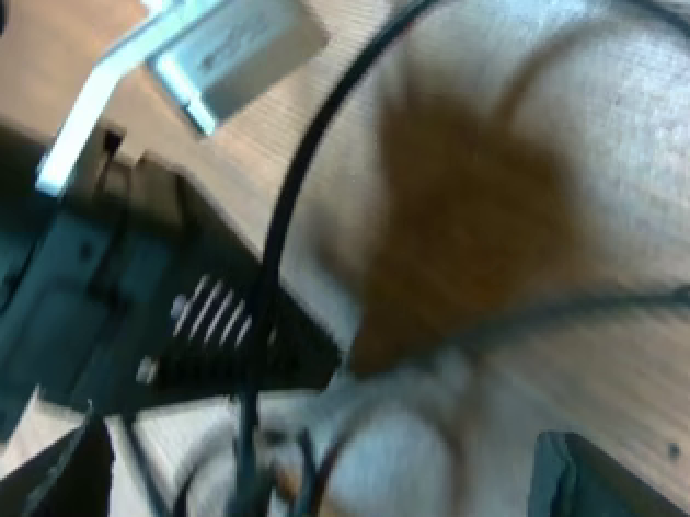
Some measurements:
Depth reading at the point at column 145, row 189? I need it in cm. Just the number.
17.9

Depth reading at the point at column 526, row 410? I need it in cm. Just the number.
19.3

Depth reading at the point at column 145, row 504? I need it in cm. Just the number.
32.9

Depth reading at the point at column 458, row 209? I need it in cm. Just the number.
21.0

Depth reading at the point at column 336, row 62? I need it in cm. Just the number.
24.8

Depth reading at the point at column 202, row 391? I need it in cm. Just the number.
21.0

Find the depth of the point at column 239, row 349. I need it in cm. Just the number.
21.4

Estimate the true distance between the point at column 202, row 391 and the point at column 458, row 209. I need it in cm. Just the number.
9.2

